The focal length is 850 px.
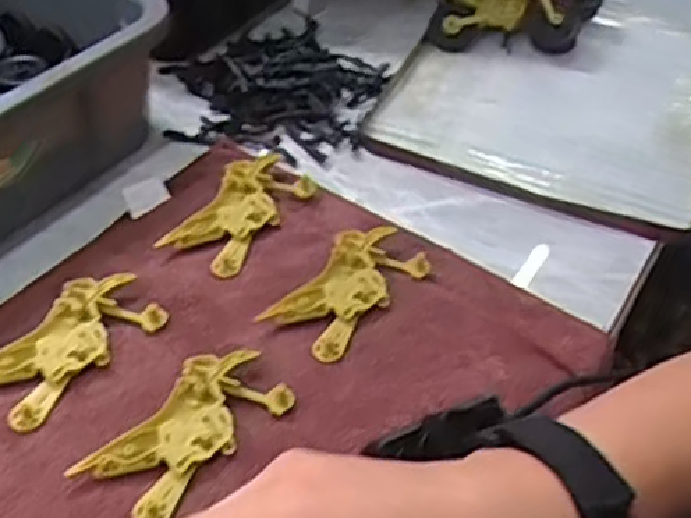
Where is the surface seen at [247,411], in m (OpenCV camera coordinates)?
(-0.050, 0.078, 0.435)

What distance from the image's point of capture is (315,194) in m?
0.56

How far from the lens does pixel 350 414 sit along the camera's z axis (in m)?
0.44

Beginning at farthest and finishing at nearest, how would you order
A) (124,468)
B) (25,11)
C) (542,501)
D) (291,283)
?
1. (25,11)
2. (291,283)
3. (124,468)
4. (542,501)

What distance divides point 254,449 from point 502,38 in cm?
43.5

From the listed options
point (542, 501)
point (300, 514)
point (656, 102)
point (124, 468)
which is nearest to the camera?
point (300, 514)

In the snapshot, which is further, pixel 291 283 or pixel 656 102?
pixel 656 102

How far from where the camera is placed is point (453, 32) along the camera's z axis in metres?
0.69

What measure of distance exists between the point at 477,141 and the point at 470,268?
0.405 ft

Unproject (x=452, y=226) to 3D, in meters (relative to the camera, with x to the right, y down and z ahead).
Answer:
(0.070, -0.021, 0.560)

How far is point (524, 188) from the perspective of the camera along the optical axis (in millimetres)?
582

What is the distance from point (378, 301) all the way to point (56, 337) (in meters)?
0.18

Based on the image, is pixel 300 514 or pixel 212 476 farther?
pixel 212 476

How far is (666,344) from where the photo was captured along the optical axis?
1406 mm

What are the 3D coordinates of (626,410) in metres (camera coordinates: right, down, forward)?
(0.112, 0.060, 0.342)

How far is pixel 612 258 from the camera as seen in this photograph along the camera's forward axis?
56.1 cm

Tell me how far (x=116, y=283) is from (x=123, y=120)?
13.5 centimetres

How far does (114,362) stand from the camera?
1.481 feet

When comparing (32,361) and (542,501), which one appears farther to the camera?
(32,361)

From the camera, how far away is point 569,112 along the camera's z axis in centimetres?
66.4

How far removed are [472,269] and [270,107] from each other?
0.19 metres

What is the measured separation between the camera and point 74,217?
532mm

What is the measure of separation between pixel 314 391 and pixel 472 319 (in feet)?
0.36
